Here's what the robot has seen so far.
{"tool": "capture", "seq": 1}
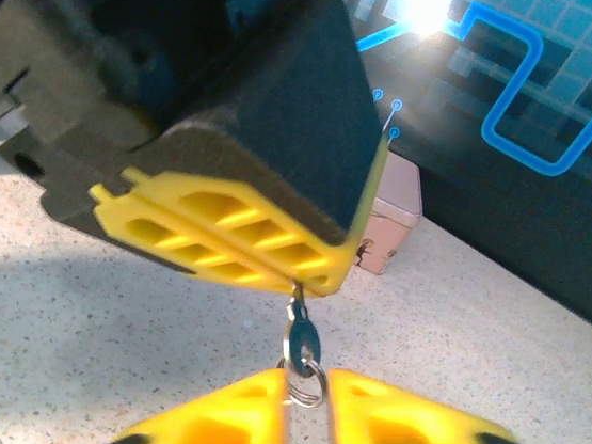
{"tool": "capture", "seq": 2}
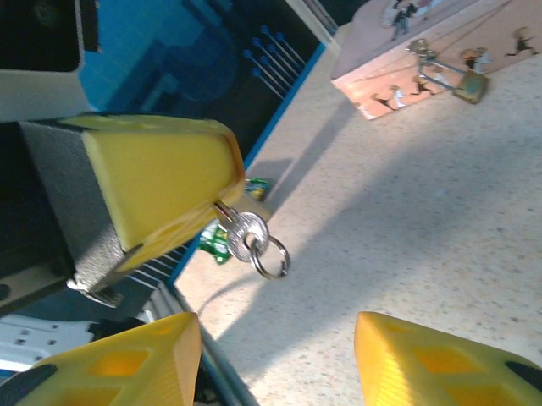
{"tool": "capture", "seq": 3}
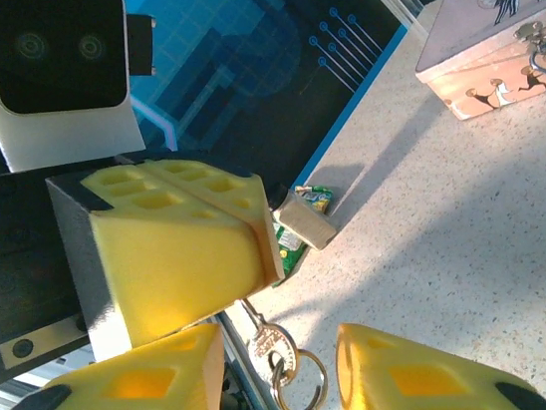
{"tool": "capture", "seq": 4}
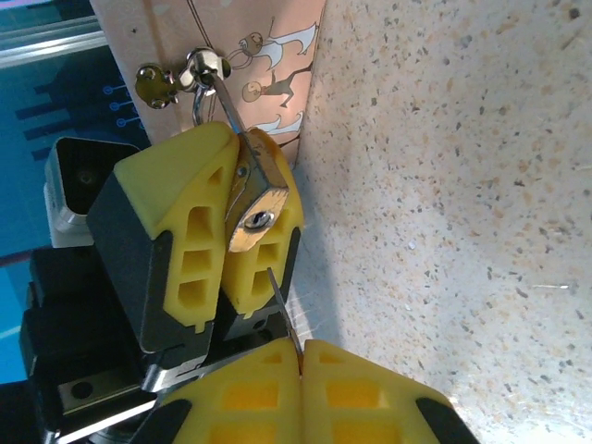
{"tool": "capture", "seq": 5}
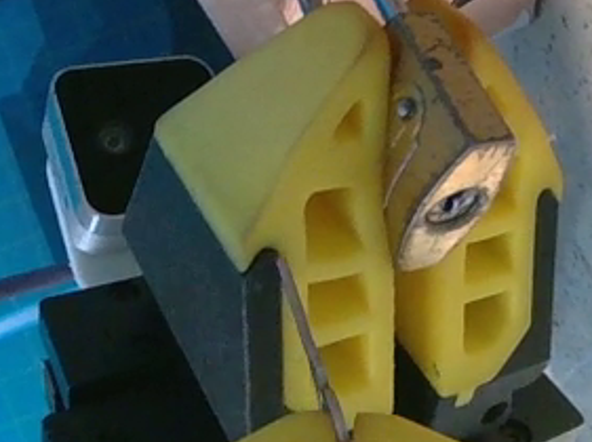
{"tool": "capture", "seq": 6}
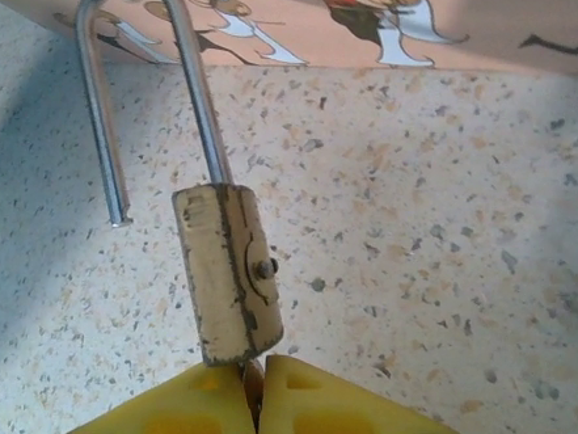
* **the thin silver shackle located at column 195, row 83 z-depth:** 9 cm.
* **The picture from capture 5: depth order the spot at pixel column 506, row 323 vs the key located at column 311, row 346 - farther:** The spot at pixel column 506, row 323.
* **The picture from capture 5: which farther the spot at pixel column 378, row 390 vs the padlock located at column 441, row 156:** The spot at pixel column 378, row 390.
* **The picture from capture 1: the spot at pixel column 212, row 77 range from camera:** 7 cm.
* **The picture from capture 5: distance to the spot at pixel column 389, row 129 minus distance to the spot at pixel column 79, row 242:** -8 cm.
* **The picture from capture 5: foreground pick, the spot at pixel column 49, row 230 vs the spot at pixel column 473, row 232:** The spot at pixel column 473, row 232.
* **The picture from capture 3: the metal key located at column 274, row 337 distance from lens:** 9 cm.
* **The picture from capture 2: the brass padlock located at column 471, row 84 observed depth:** 36 cm.
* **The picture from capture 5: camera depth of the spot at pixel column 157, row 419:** 15 cm.
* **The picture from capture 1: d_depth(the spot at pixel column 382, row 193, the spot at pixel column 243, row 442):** 37 cm.
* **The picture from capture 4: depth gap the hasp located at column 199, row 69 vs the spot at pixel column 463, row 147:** 3 cm.
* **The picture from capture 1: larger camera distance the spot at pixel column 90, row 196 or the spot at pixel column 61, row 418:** The spot at pixel column 61, row 418.
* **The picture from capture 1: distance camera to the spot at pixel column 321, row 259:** 9 cm.
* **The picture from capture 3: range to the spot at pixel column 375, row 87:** 73 cm.
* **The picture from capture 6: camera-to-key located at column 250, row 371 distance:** 8 cm.
